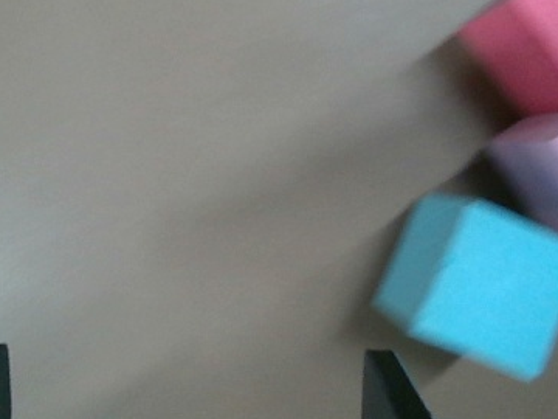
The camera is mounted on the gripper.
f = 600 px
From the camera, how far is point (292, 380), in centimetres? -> 32.6 centimetres
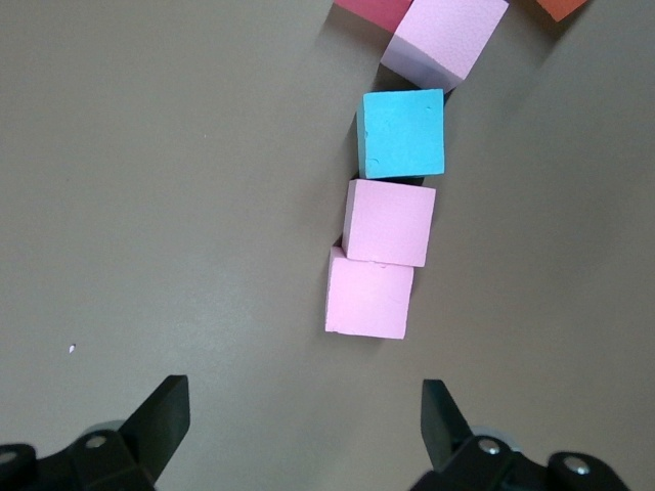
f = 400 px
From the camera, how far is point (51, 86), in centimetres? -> 33.4 centimetres
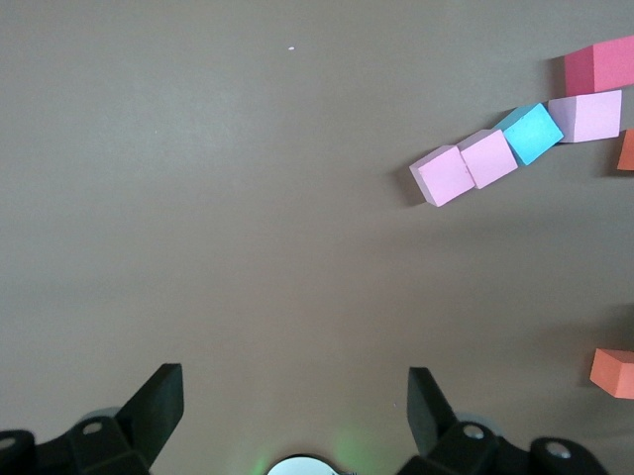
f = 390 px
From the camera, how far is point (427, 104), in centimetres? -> 56.4 centimetres
